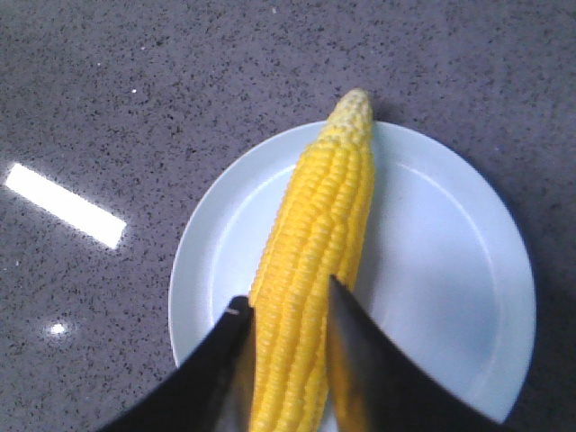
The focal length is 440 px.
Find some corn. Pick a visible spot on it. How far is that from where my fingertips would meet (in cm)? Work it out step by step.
Where the fingertips would meet: at (296, 327), depth: about 11.7 cm
Corn: at (317, 238), depth: about 20.3 cm
Ahead = object depth - fingertip depth = 20.3 - 11.7 = 8.6 cm
Right of the fingertips: about 1.2 cm
Down from the fingertips: about -1.7 cm
Total distance = sqrt(ahead^2 + right^2 + down^2) = sqrt(8.6^2 + 1.2^2 + (-1.7)^2) = 8.8 cm
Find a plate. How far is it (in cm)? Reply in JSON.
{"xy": [445, 283], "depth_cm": 21.9}
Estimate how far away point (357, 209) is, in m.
0.203
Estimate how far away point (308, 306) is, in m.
0.199
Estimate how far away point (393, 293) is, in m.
0.228
